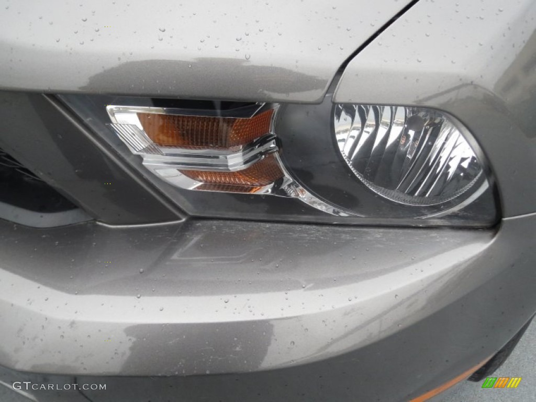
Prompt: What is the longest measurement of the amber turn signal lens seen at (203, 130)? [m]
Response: approx. 0.137 m

